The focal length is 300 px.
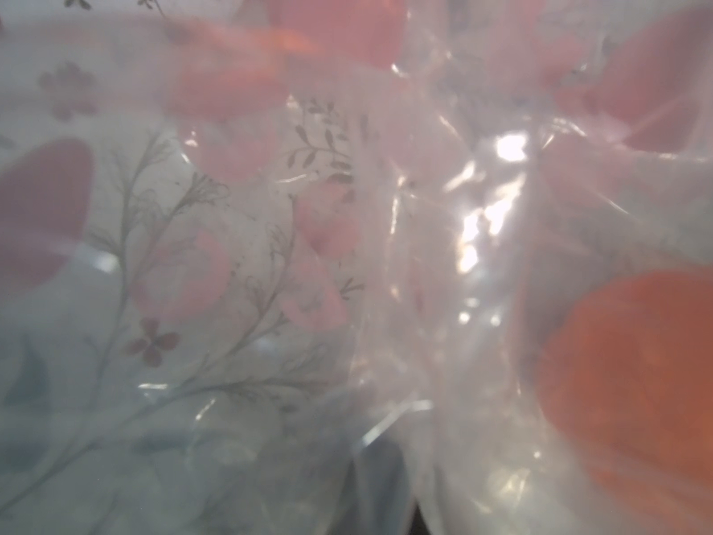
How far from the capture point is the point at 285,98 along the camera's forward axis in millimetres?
109

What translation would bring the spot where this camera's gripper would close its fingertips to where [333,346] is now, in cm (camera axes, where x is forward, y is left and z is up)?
(0.6, 1.3, 2.6)

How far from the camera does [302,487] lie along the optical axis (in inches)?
3.74

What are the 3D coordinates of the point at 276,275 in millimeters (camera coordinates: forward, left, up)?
(102, 27, -2)

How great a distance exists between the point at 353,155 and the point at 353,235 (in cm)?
2.8

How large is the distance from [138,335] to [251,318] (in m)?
0.033

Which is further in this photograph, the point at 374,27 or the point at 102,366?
the point at 374,27

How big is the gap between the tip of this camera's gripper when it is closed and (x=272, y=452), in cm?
3.2

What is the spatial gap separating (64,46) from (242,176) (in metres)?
0.067

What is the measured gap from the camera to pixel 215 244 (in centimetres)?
10.1

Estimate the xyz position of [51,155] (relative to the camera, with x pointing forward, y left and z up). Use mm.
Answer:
(99, 94, 32)

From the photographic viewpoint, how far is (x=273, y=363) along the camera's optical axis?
9.9 centimetres

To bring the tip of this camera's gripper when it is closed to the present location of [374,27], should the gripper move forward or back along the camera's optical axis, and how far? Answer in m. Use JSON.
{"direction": "forward", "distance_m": 0.019}

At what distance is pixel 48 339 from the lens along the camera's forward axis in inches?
3.69

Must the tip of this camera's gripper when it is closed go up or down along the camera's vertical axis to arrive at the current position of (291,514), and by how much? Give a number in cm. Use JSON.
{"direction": "down", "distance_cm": 2.1}

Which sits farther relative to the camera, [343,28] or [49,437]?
[343,28]

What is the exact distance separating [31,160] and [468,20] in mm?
158

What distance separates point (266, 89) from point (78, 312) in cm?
8.9

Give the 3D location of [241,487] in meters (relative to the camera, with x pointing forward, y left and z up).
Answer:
(0.094, 0.035, -0.062)

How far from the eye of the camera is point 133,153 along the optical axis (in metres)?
0.102

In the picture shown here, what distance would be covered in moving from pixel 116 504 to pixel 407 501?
8.6cm

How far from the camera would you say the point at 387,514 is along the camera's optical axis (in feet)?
0.204

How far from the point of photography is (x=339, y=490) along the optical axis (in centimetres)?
9.5

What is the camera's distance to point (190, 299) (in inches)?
3.89
